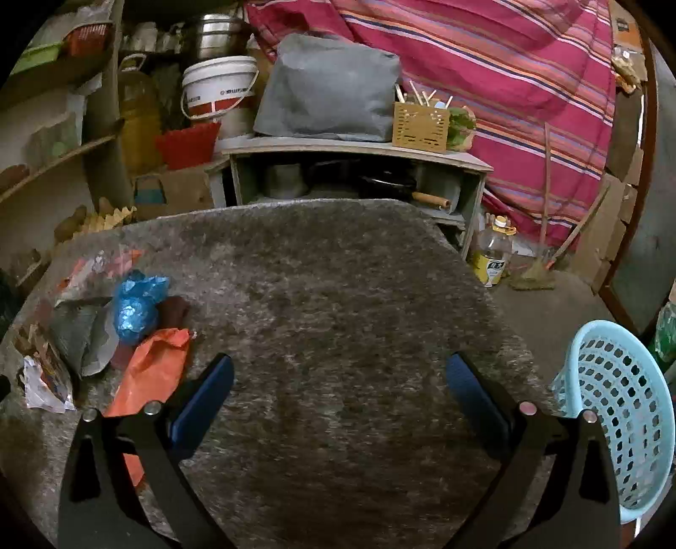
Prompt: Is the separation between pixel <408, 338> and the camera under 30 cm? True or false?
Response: true

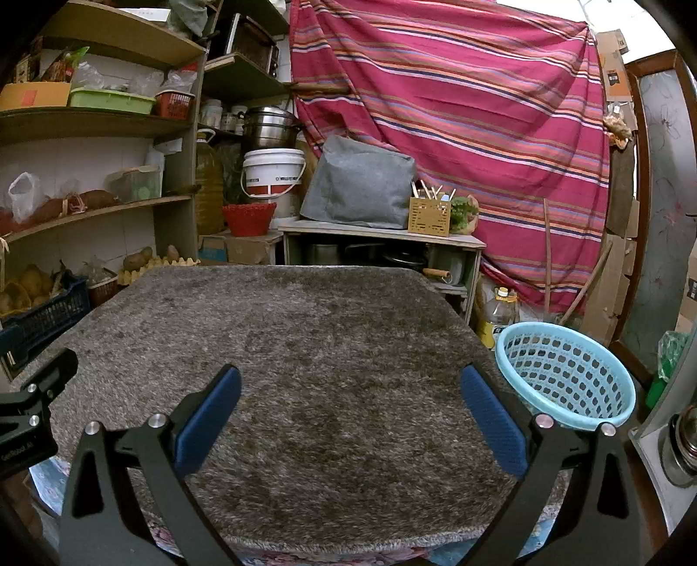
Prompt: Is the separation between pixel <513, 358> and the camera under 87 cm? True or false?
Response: true

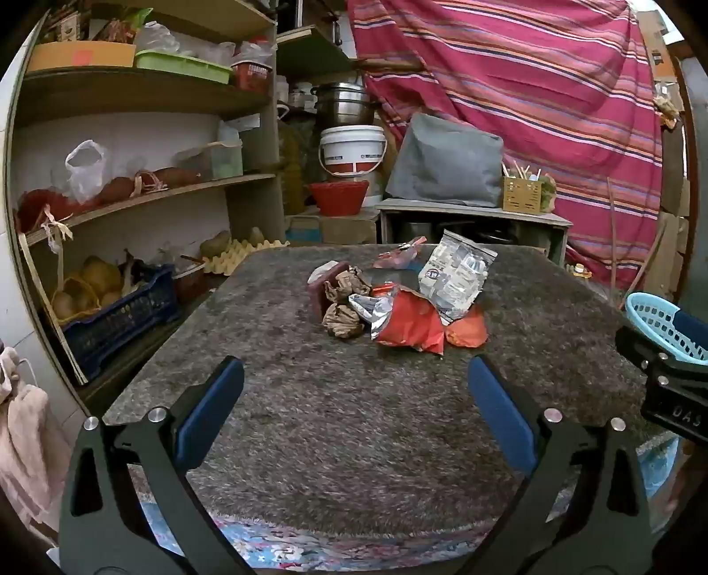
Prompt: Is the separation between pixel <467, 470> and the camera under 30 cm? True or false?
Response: true

